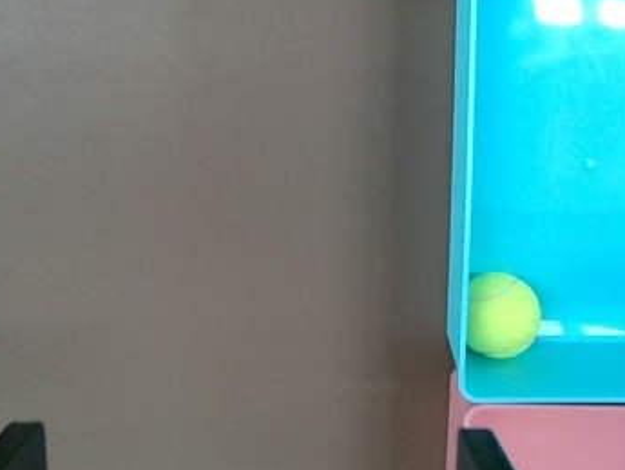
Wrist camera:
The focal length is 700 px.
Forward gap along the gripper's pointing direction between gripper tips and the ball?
36.5cm
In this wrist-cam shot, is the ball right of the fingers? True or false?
True
